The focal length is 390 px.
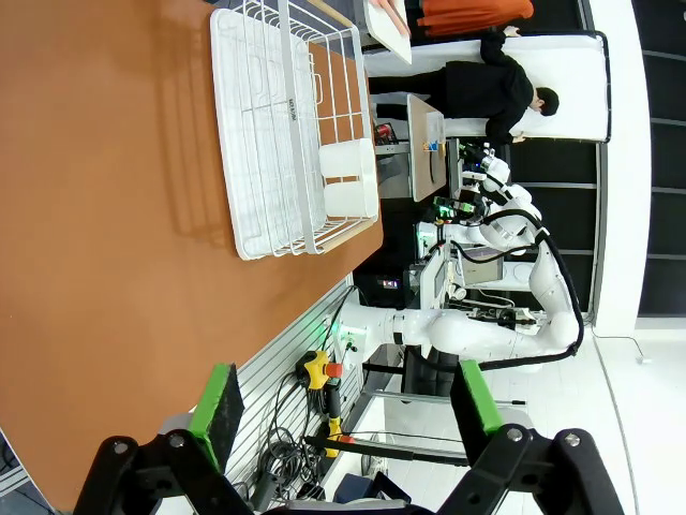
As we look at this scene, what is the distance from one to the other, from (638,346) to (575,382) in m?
0.934

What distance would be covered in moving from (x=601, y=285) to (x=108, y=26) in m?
4.079

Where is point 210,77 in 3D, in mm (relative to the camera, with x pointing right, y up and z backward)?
(-202, 283, -525)

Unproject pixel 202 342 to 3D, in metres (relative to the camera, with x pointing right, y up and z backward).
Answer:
(-0.200, -0.113, -0.522)

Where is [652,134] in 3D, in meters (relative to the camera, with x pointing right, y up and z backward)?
(2.868, 1.191, -2.636)

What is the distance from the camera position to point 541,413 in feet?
8.690

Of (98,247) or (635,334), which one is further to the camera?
(635,334)

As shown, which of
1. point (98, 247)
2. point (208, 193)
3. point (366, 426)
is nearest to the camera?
point (98, 247)

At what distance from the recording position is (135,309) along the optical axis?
417 millimetres

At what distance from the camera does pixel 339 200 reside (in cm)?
83.2

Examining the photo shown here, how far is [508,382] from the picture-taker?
9.950 feet

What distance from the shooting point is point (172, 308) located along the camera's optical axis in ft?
1.557

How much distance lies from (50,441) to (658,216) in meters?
4.269

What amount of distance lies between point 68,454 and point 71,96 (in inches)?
15.00

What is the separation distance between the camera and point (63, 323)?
324 mm

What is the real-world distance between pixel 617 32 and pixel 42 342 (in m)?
4.078

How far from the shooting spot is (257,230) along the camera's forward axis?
2.137 feet

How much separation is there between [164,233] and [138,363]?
0.167m

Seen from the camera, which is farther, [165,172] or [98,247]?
[165,172]

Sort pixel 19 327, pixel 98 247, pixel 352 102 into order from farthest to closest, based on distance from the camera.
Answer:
pixel 352 102 > pixel 98 247 > pixel 19 327

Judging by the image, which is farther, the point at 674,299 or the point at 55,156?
the point at 674,299

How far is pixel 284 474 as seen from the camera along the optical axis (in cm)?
82.2

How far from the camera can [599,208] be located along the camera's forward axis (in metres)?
3.128
